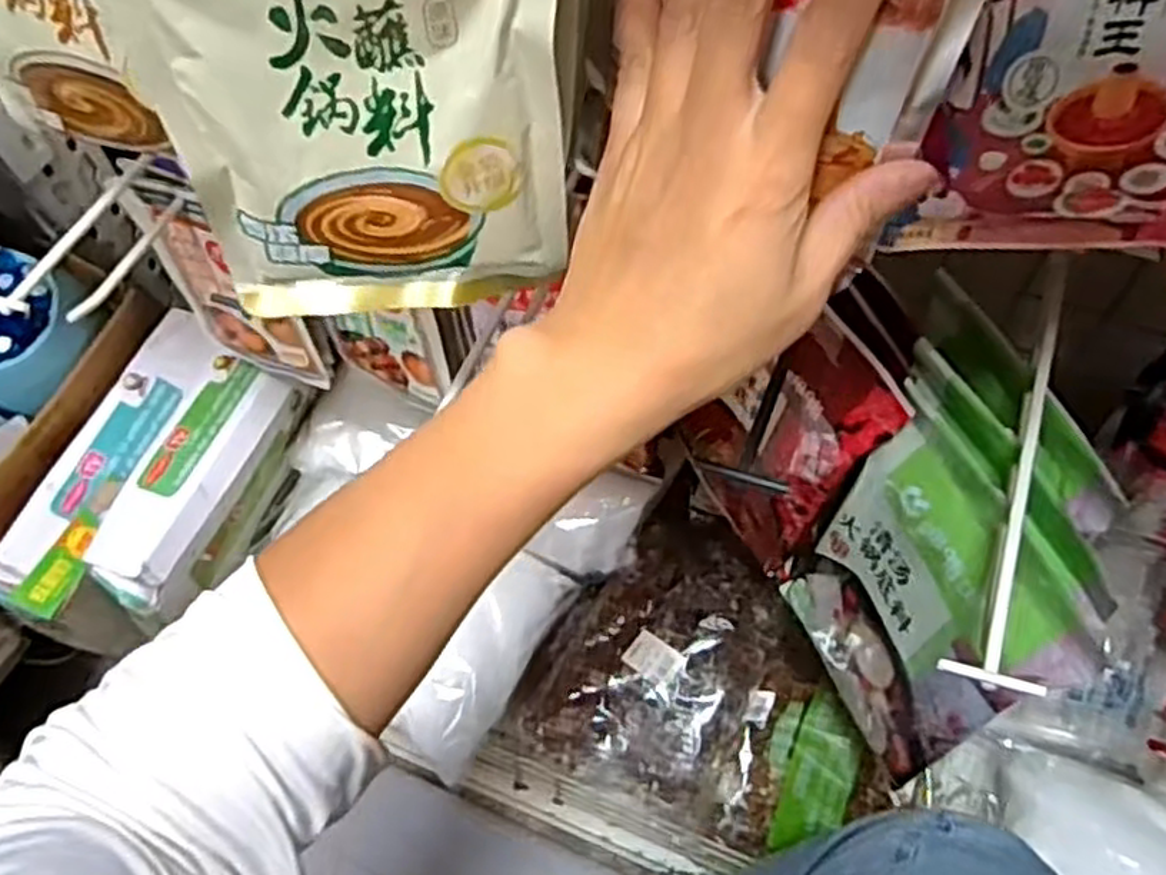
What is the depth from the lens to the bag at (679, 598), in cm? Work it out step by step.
Edges: (687, 467), (580, 782)
Real size across the view ≈ 26.2 cm
Apparent size = sqrt((687 - 580)^2 + (782 - 467)^2) = 333 px
Focal length ≈ 930 px
Distance from the camera = focal length * real size / apparent size = 930 * 26.2 / 333 = 73.2 cm
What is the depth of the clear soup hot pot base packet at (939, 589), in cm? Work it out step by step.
Edges: (923, 402), (1074, 686)
Real size across the view ≈ 17.9 cm
Apparent size = sqrt((1074 - 923)^2 + (686 - 402)^2) = 322 px
Distance from the camera = focal length * real size / apparent size = 930 * 17.9 / 322 = 51.7 cm
